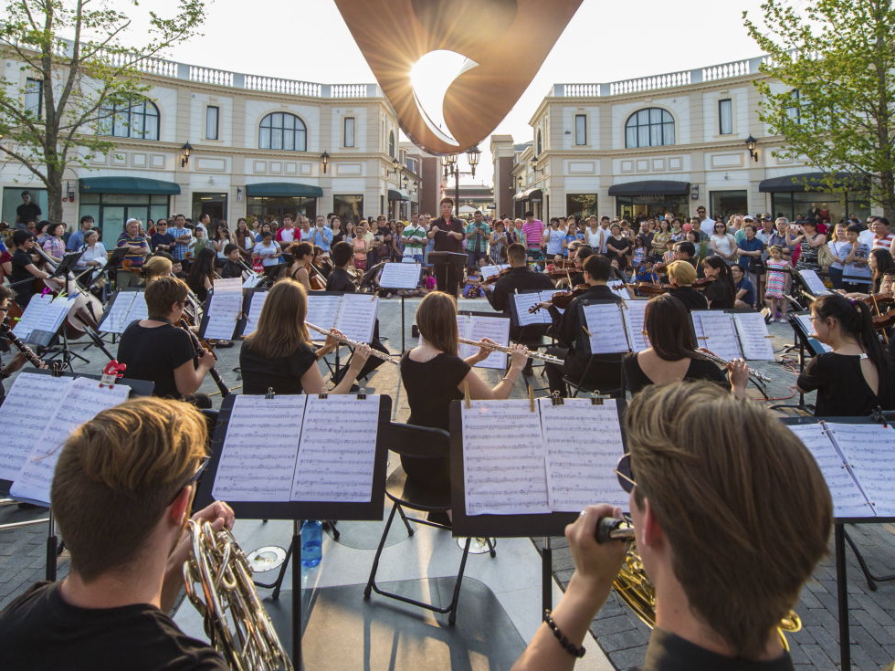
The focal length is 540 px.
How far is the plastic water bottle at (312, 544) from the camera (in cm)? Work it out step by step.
Endpoints: (311, 520), (311, 569)
Physical size ≈ 28.0 cm
Apparent size = 569 − 520 = 49 px
Distance = focal length × physical size ÷ apparent size = 540 × 28.0 ÷ 49 = 308.6 cm
